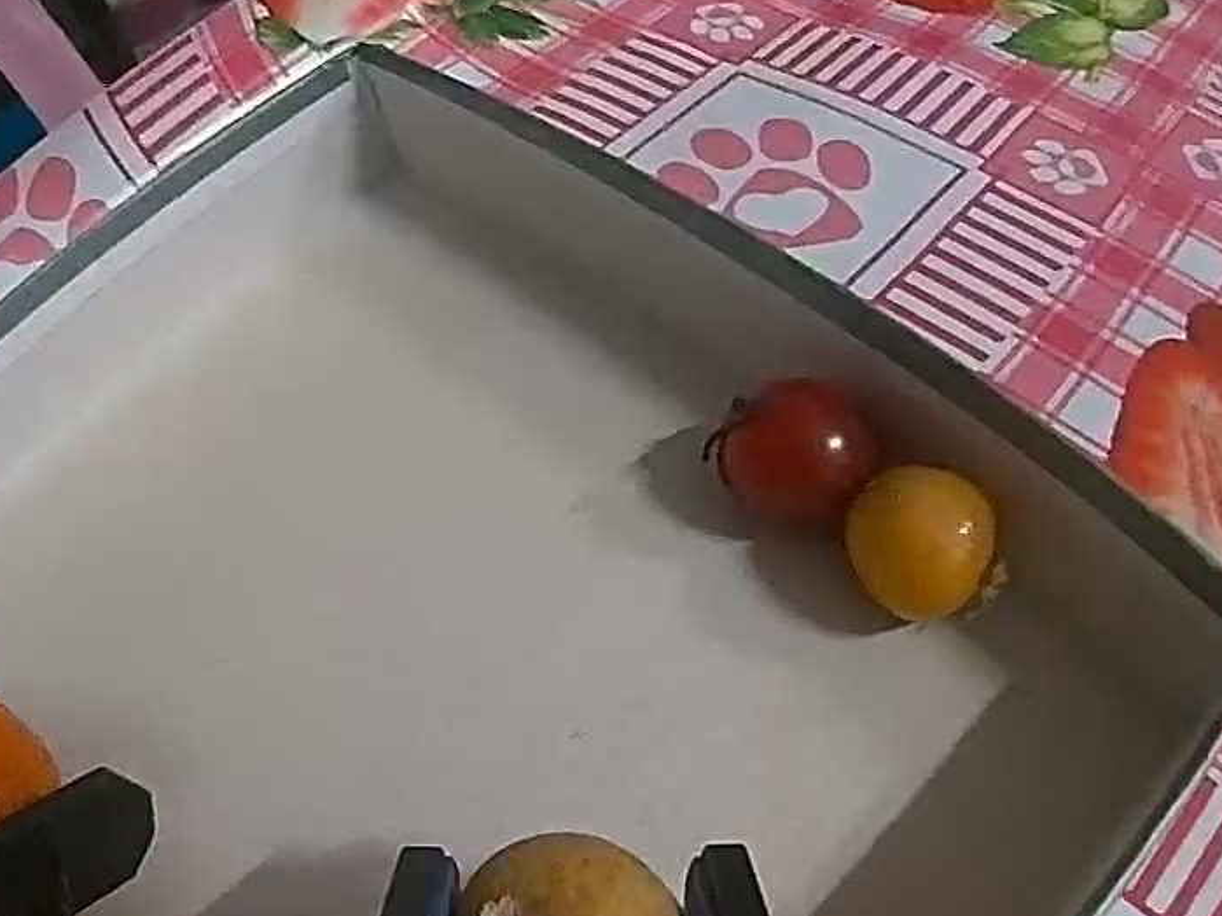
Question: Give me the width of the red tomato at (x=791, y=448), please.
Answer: 2.3 cm

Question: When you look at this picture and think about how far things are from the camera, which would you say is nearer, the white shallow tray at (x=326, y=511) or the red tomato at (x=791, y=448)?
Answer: The red tomato

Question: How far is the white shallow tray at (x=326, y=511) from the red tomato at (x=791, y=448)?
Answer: 8.6 cm

